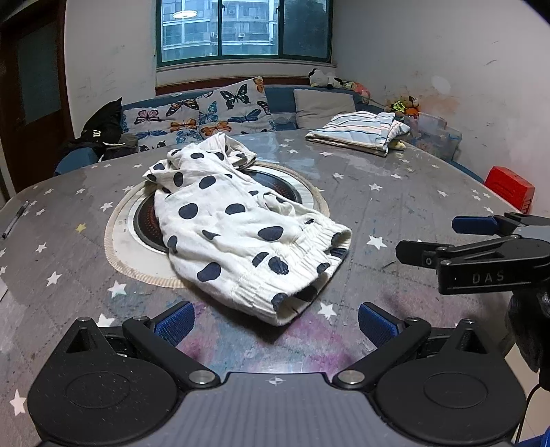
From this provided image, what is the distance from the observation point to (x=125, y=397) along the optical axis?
0.048m

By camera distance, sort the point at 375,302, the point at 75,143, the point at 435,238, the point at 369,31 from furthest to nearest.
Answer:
the point at 369,31 → the point at 75,143 → the point at 435,238 → the point at 375,302

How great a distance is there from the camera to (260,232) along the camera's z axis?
0.232 m

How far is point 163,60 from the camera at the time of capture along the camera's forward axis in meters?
1.999

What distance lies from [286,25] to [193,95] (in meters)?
1.633

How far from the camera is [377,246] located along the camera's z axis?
10.81 inches

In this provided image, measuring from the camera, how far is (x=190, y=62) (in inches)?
83.03

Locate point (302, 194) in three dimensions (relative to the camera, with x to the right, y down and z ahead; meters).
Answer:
(0.038, -0.069, 0.373)

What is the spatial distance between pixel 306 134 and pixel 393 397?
627 mm

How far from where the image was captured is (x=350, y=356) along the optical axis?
0.172 m

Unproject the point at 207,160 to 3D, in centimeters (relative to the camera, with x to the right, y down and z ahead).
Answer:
(-10.3, -12.0, 36.0)

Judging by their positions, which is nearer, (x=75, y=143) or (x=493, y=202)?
(x=493, y=202)

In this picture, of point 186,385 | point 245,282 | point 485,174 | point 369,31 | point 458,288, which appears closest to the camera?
point 186,385

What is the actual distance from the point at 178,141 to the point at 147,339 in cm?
177.3

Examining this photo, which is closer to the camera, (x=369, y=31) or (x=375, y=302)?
(x=375, y=302)

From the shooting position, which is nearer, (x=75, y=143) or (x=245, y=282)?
(x=245, y=282)

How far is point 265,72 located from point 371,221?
2.682m

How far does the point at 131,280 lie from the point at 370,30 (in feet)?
9.621

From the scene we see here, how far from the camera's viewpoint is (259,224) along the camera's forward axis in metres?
0.240

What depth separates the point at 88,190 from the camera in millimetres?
396

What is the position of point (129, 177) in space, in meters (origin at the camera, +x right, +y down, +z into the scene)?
(-0.285, -0.122, 0.427)

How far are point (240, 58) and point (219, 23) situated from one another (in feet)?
1.651

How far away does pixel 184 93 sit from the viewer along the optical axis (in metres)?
1.649
